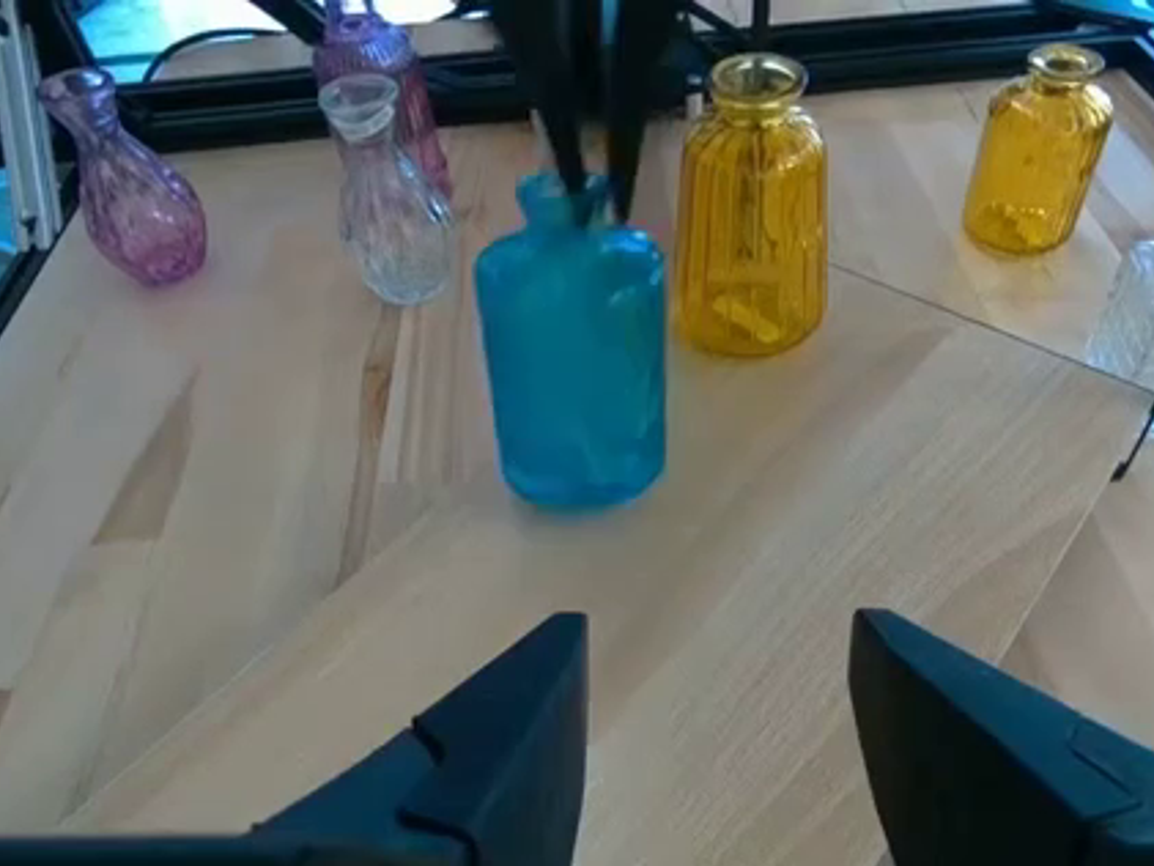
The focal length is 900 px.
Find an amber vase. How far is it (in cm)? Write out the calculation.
Pixel: (749, 258)
Edge pixels: (681, 204), (823, 204)
Apparent size = 823 - 681 = 142 px
Real size ≈ 5.5 cm
Distance from the camera = focal length × real size / apparent size = 900 × 5.5 / 142 = 34.9 cm
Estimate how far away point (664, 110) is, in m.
0.618
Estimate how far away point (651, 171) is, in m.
0.574
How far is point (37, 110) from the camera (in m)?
0.555
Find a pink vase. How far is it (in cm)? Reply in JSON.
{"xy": [141, 206], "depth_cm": 48.5}
